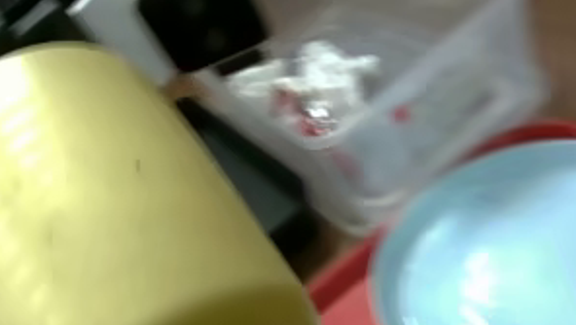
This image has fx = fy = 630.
Give the pixel coordinates of any cup. If it isn't there, say 'not visible'.
Answer:
(109, 267)
Compute the depth of the point at (423, 88) in camera coordinates. Round it. Write numbers in words.
Answer:
forty-three centimetres
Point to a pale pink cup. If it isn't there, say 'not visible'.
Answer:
not visible
How far does the camera sit from the point at (538, 119)? Round it. Write numbers in words.
Answer:
forty-nine centimetres
